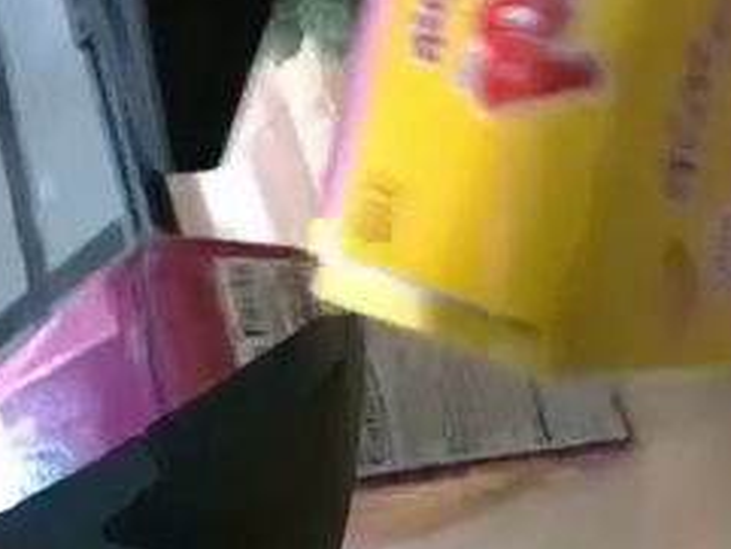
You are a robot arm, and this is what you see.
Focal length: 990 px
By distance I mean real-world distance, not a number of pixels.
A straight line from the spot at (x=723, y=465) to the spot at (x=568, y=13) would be 14 centimeters long.
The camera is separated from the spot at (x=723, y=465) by 20 centimeters.
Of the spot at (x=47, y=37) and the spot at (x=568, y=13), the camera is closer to the spot at (x=568, y=13).
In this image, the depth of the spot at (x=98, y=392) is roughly 14 centimeters.
